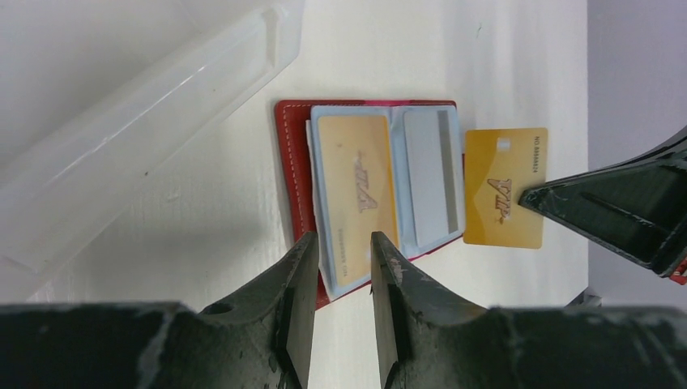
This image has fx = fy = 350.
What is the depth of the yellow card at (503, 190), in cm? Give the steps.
Actual size ≈ 8.4 cm
Edges: (501, 245), (507, 129)
Size in pixels = √((507 - 501)² + (245 - 129)²) = 116 px
Depth = focal length · actual size / size in pixels = 350 · 8.4 / 116 = 25.3 cm
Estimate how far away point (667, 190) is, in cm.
20.7
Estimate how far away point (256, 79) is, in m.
0.116
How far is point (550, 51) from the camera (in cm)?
43.1
